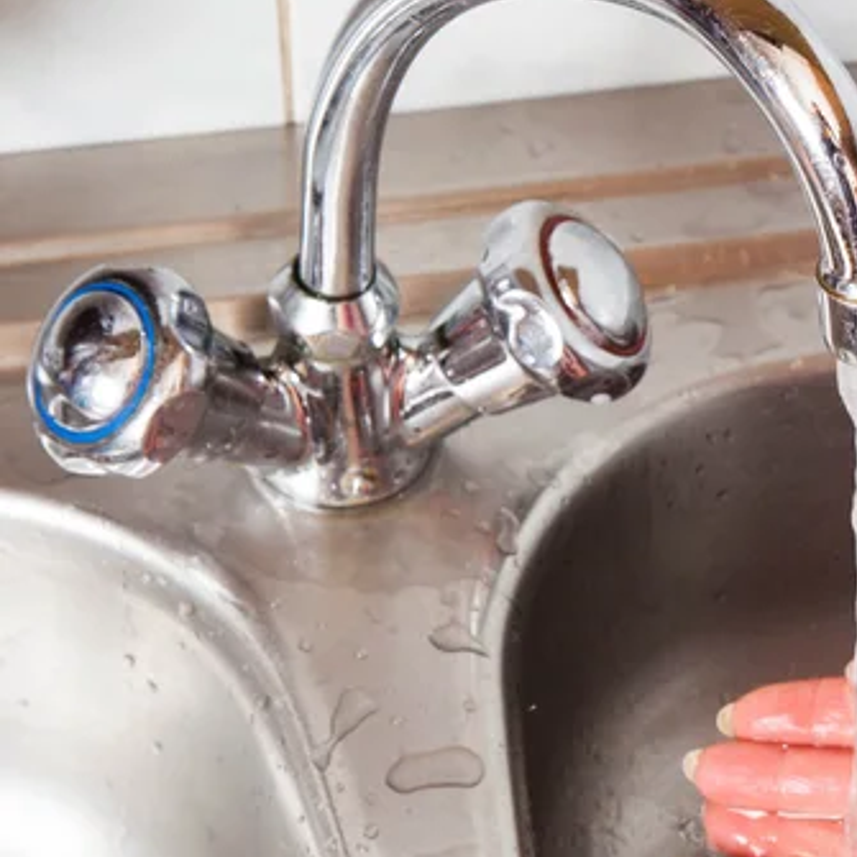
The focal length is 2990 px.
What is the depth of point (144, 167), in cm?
82.6
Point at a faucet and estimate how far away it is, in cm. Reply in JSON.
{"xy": [528, 269], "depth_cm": 71.6}
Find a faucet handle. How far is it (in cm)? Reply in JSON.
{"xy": [152, 382], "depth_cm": 69.5}
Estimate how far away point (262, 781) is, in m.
0.74
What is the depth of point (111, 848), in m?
0.79
